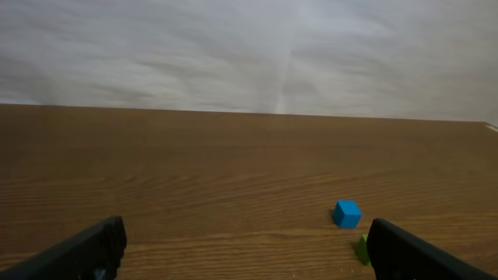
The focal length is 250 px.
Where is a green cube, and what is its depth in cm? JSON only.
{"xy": [360, 250], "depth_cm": 31.1}
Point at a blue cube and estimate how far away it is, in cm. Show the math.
Pixel: (346, 216)
Edge pixels: (333, 214), (361, 214)
Span in the image = 361 - 333 = 28 px
True span ≈ 3.6 cm
Depth = focal length * true span / span in the image = 250 * 3.6 / 28 = 32.1 cm
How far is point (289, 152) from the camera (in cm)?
51.4
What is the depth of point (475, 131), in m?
0.78
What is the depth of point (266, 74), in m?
0.62
